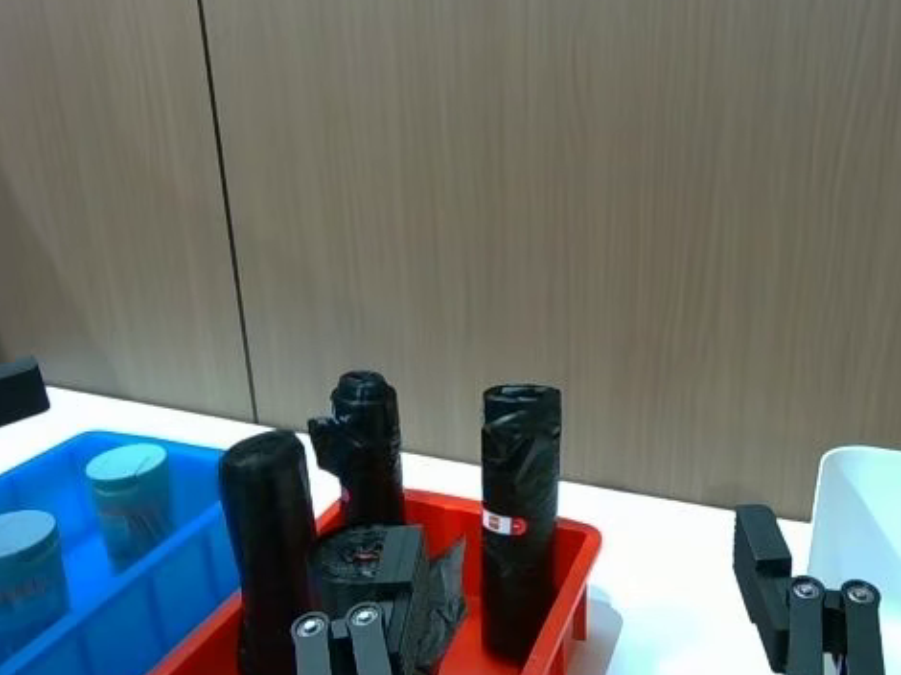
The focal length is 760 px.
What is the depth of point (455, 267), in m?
0.63
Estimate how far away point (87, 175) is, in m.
0.71
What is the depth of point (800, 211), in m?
0.53
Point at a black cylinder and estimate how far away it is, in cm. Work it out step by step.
Pixel: (522, 415)
Edge pixels: (521, 386), (521, 660)
Span in the image = 660 - 386 = 274 px
True span ≈ 16.4 cm
Depth = focal length · true span / span in the image = 760 · 16.4 / 274 = 45.5 cm
